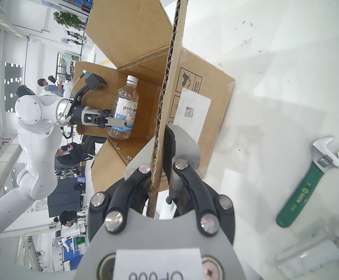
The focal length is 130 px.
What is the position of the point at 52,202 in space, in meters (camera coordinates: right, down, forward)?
(-3.923, 2.401, 4.144)

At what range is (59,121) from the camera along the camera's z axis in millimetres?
335

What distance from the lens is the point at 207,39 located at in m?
0.314

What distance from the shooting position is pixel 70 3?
11.257ft

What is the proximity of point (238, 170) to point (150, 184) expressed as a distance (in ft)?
0.743

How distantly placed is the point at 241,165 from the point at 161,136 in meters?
0.219

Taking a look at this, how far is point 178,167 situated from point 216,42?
1.116 ft

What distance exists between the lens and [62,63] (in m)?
4.903

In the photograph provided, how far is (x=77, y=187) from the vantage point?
14.940ft

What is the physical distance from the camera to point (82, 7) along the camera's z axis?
355.4cm

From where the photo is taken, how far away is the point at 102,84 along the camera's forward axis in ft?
1.179

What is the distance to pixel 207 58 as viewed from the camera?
31.4 centimetres

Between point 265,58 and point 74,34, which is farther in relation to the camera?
point 74,34

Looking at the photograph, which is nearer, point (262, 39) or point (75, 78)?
point (262, 39)

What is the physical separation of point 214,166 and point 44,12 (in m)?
7.038

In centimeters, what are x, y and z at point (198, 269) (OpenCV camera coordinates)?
(1.2, 4.8, 4.1)

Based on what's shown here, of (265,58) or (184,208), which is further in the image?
(265,58)
